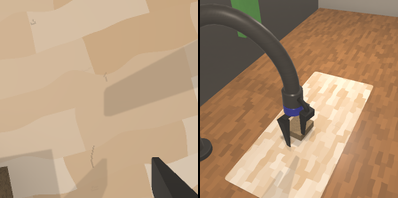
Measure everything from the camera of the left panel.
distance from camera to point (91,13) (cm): 18.8
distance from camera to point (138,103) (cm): 19.8
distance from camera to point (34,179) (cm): 20.3
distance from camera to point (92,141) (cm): 20.1
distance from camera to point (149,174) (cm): 20.5
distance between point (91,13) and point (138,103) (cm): 5.7
